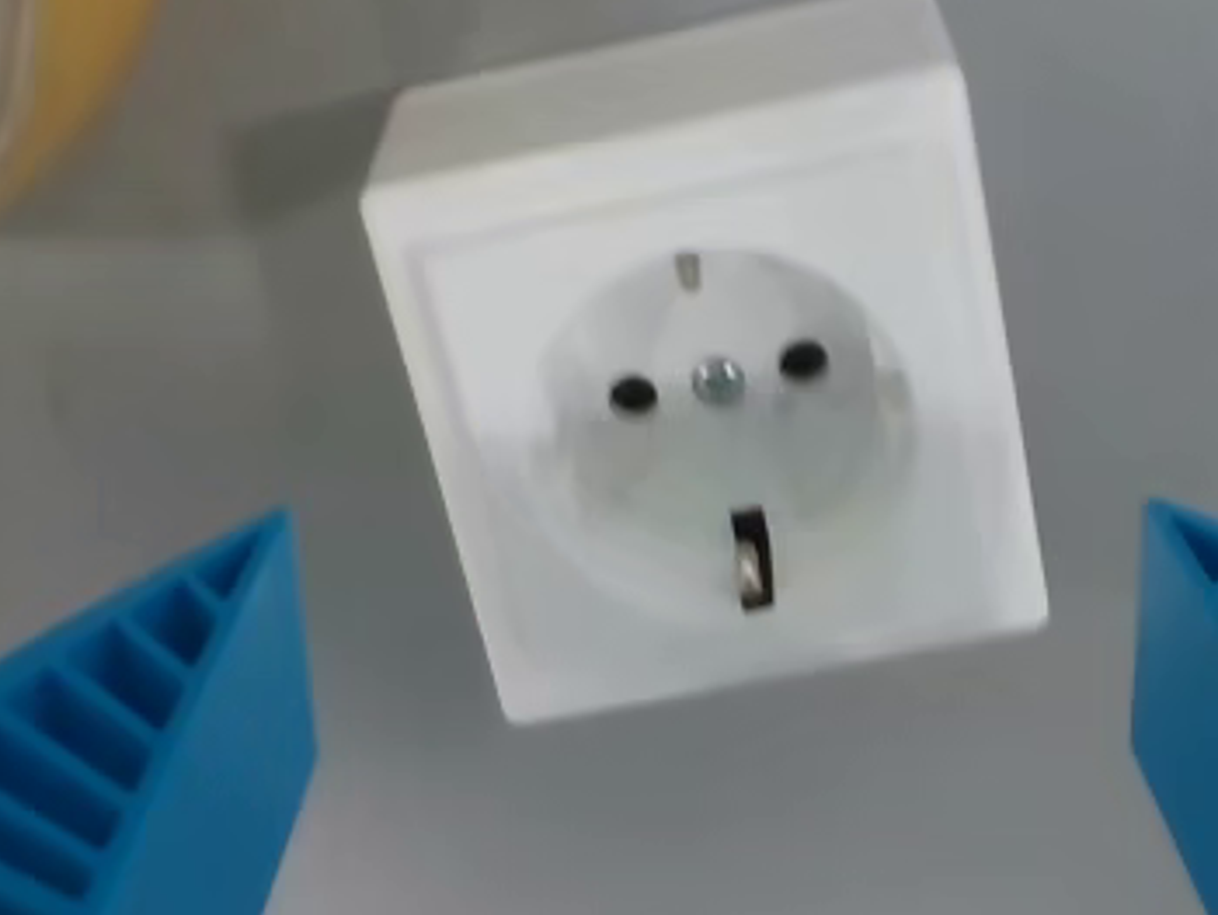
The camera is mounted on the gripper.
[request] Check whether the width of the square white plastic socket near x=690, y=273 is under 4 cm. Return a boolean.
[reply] False
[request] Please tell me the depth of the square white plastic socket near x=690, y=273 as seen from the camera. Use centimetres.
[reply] The depth of the square white plastic socket near x=690, y=273 is 22 cm.
